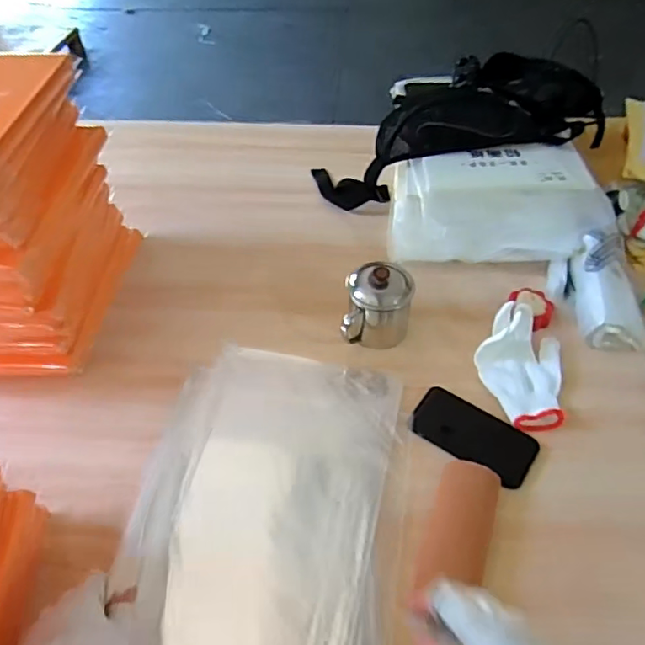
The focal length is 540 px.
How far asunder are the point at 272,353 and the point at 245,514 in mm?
222

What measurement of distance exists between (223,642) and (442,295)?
0.56m

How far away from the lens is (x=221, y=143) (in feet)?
3.72

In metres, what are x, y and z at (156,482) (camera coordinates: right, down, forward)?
(-0.188, 0.181, 0.610)

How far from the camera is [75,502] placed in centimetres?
63.5

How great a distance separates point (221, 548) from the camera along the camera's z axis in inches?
22.50

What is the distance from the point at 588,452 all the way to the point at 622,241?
0.38 meters

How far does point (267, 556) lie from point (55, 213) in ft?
1.51

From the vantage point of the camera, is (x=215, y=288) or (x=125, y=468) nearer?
(x=125, y=468)

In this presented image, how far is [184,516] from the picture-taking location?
58.8 centimetres

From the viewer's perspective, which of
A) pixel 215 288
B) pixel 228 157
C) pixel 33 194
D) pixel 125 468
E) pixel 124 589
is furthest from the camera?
pixel 228 157

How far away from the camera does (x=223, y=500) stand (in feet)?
1.99

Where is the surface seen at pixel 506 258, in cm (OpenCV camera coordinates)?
(28.6, -9.9, 84.0)

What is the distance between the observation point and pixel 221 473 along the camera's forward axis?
24.70 inches

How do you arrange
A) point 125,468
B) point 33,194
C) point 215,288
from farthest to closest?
point 215,288 > point 125,468 > point 33,194

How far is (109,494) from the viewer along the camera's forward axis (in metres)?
0.66

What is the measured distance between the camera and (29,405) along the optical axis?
0.67m

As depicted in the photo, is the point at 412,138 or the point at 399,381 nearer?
the point at 399,381

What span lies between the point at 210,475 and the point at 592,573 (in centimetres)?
43.4

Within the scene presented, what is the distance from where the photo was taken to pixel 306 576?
0.57m

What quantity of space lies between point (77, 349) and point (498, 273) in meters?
0.64

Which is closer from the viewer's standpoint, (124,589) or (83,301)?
(124,589)

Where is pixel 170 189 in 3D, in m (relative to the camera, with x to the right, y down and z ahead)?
(-0.283, -0.248, 1.004)
